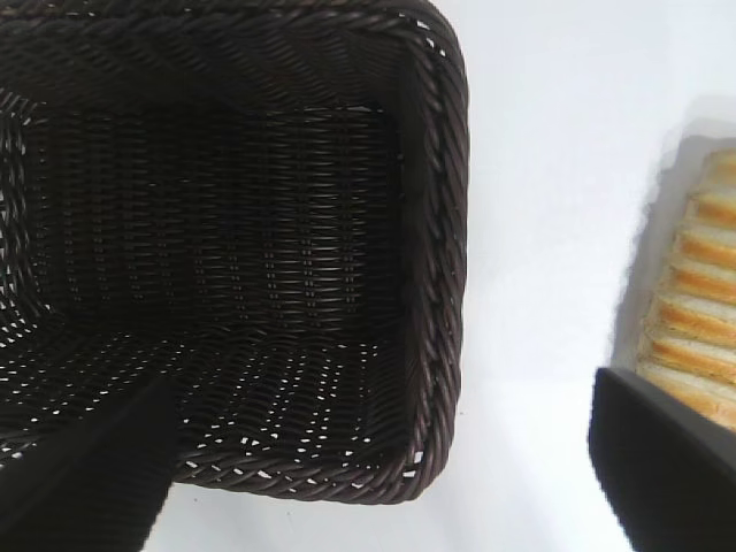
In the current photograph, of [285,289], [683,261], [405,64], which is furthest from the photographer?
[285,289]

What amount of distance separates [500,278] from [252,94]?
0.501 ft

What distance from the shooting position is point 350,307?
12.02 inches

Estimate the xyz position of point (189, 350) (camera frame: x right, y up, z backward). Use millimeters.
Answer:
(-95, -45, -307)

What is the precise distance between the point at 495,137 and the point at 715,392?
5.87 inches

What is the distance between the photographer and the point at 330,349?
308 mm

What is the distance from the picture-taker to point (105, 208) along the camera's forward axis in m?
0.318

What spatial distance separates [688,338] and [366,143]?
172 mm

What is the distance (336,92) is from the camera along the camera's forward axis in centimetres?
28.0

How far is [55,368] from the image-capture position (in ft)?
0.973

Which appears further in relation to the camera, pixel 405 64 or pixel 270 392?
pixel 270 392

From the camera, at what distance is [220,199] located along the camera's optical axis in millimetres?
309

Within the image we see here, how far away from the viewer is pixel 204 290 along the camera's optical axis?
1.035 ft

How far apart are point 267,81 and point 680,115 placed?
0.191 m

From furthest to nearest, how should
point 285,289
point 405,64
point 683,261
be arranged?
1. point 285,289
2. point 683,261
3. point 405,64

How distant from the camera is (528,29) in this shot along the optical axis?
28.2 centimetres

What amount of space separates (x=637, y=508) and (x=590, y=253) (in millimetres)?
210

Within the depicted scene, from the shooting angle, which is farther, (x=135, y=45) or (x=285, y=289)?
(x=285, y=289)

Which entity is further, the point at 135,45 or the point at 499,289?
the point at 499,289

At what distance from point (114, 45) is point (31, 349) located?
6.66 inches

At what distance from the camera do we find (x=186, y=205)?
31.2 cm

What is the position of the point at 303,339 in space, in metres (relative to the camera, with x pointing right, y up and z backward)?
(-0.036, -0.041, -0.311)

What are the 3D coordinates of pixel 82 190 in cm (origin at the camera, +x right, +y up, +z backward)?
(-15.5, 3.9, -31.9)
